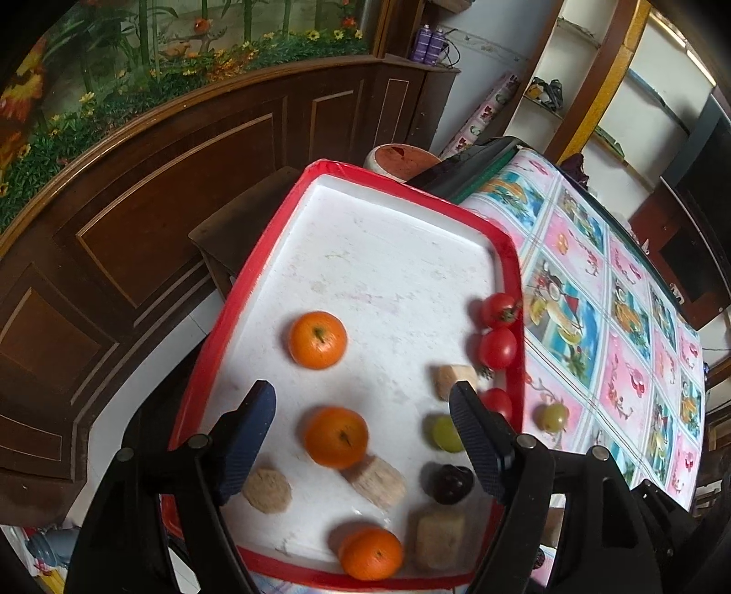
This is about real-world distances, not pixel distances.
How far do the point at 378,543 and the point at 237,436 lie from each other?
10.1cm

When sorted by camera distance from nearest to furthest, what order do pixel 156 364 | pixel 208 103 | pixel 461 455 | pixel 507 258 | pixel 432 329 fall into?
pixel 461 455 < pixel 432 329 < pixel 507 258 < pixel 208 103 < pixel 156 364

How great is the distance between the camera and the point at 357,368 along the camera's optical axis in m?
0.177

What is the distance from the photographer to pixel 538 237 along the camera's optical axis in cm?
29.9

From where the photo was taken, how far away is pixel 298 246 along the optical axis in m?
0.208

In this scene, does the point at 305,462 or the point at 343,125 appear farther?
the point at 343,125

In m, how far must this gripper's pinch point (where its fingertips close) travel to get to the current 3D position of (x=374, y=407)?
0.046

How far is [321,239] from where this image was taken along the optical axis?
21.6 cm

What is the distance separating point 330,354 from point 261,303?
0.064 meters

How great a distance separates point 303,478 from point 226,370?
79 millimetres

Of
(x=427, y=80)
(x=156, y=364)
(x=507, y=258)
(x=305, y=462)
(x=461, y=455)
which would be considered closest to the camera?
(x=305, y=462)

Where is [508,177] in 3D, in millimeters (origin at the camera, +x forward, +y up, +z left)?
(350, 197, -220)

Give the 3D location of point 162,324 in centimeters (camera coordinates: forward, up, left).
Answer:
(81.7, -5.3, 71.0)

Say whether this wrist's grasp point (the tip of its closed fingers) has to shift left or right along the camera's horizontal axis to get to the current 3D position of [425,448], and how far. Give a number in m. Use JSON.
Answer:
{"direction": "right", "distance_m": 0.040}

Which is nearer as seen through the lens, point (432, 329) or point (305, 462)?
point (305, 462)

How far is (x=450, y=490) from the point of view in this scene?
0.135 m

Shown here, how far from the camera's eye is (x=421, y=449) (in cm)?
16.1

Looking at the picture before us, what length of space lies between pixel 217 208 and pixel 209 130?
0.276 meters

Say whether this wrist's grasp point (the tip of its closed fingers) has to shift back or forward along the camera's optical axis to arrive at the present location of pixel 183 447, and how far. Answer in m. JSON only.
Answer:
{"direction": "back", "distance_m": 0.065}

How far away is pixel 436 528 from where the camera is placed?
119mm

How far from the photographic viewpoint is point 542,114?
3.029 feet

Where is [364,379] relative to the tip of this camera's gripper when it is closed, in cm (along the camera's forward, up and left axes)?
(4.4, -1.0, -0.2)

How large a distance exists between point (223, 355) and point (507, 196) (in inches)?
14.58

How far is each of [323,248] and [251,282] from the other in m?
0.067

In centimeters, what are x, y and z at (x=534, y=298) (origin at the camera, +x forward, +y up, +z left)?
(24.9, 1.1, -17.6)

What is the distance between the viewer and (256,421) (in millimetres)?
87

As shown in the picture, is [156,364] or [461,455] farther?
[156,364]
